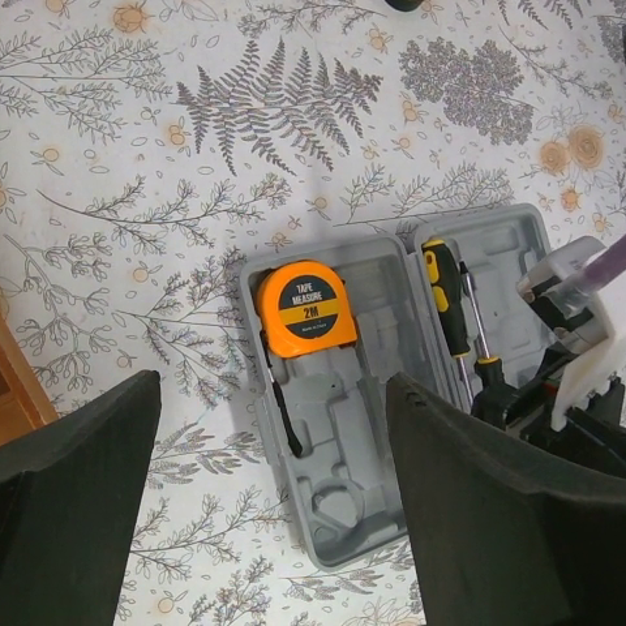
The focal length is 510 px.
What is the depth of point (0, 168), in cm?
29.6
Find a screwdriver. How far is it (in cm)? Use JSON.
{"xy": [446, 286], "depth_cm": 35.3}
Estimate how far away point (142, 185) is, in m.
0.321
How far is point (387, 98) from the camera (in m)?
0.383
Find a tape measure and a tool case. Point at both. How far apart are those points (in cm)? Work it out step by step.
Tape measure: at (301, 299), depth ≈ 31.9 cm
Tool case: at (342, 488), depth ≈ 33.3 cm
Gap across the image ≈ 12.7 cm
Depth gap = 33.3 − 31.9 = 1.4 cm
Distance = √(gap across the image² + depth gap²) = √(12.7² + 1.4²) = 12.8 cm
